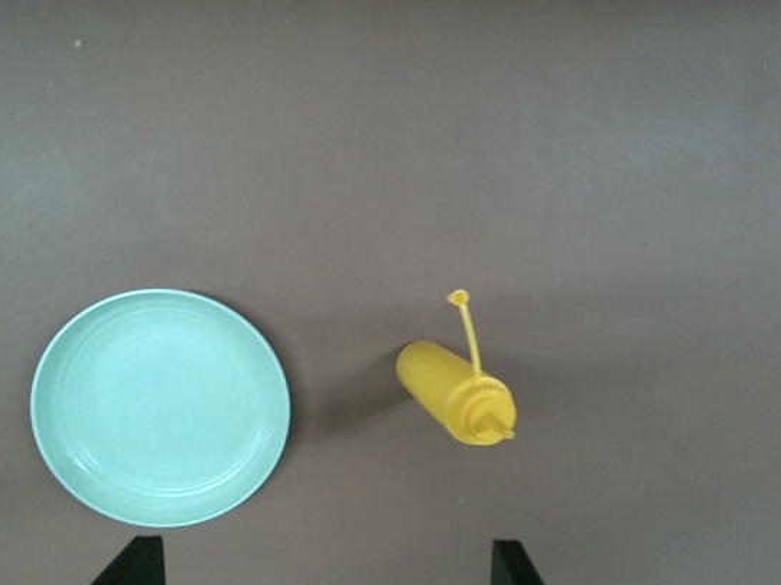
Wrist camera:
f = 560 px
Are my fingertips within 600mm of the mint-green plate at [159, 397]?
Yes.
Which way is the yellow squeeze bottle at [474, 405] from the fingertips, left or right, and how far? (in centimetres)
I'd say 7.9cm right.
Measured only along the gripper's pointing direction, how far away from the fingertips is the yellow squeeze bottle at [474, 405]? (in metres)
That'd be 0.193m.
